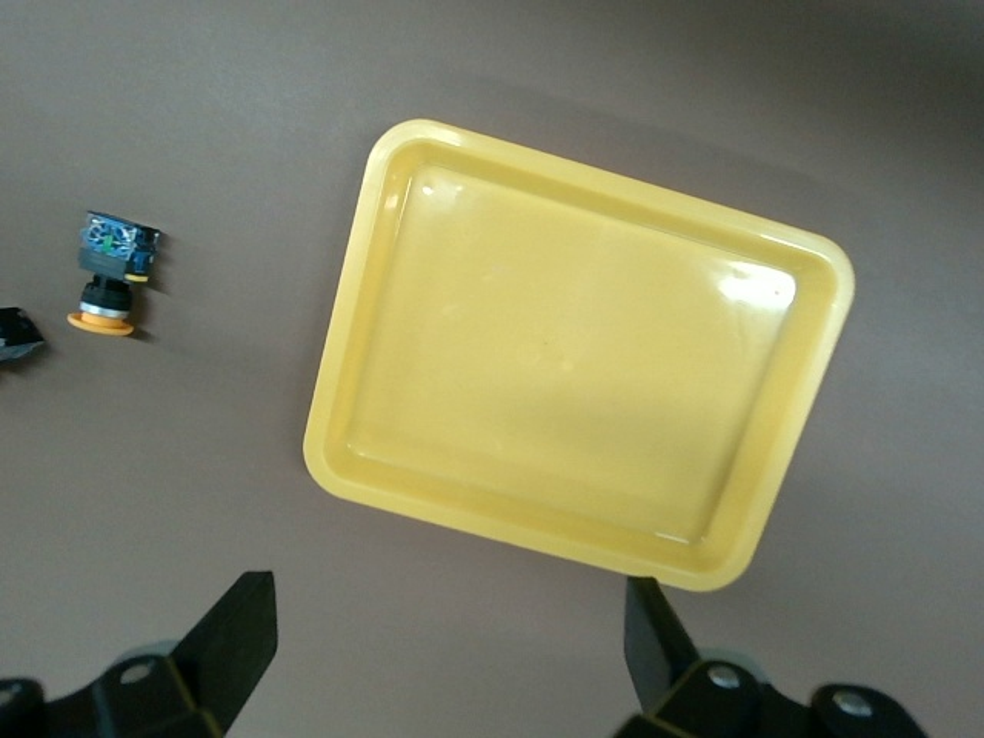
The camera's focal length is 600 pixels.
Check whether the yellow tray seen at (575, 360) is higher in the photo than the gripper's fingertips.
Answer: yes
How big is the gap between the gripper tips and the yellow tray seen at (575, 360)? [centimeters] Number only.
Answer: 28.7
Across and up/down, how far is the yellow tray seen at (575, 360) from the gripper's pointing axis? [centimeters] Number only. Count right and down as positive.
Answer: (7.1, -3.6)
